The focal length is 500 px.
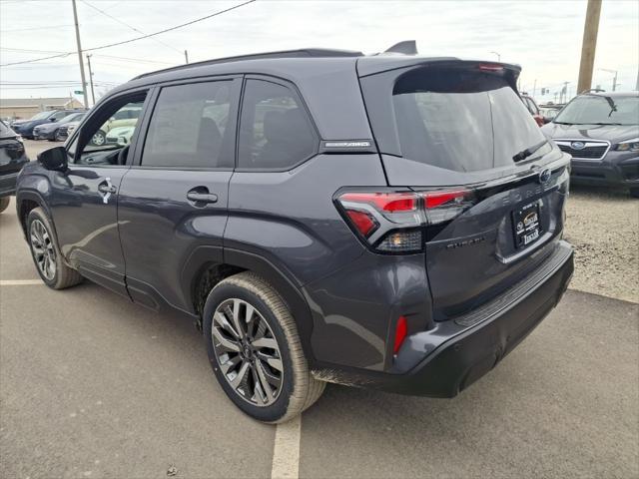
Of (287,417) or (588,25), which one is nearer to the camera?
(287,417)

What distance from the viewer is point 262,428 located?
2.63 metres

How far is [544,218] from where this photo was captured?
2596mm

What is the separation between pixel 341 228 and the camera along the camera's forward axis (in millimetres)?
2057

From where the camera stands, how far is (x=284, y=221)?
2250 mm

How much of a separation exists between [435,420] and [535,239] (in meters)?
1.09

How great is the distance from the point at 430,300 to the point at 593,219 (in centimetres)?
563

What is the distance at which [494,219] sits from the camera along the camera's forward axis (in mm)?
2174

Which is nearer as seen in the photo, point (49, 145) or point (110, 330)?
point (110, 330)

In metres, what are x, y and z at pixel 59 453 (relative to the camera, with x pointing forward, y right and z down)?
(2.44, -1.27, 1.05)

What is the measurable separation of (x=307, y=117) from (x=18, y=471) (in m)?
2.12

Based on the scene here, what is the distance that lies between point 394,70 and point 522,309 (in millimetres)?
1255

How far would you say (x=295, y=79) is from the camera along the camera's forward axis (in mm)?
2367

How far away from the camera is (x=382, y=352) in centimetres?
207

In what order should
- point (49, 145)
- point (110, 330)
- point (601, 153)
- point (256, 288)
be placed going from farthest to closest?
1. point (49, 145)
2. point (601, 153)
3. point (110, 330)
4. point (256, 288)

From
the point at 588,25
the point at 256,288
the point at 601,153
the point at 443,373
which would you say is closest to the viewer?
the point at 443,373

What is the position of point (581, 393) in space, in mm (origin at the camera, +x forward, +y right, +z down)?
(2891, 1516, 892)

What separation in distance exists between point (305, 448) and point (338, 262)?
3.39 ft

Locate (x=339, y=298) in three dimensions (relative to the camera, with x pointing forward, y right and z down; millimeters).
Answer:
(2105, 86, 250)

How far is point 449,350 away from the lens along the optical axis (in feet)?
6.59

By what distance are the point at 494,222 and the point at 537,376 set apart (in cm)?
139

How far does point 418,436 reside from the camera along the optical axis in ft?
8.36

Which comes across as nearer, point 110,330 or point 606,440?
point 606,440
